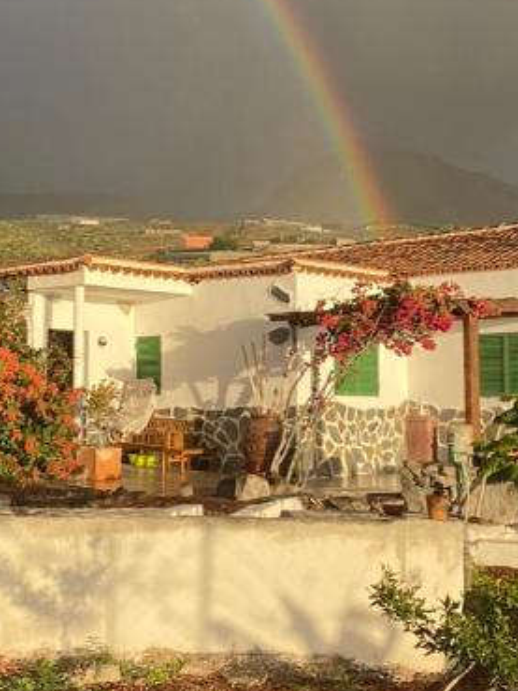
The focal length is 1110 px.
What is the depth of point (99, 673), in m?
6.15
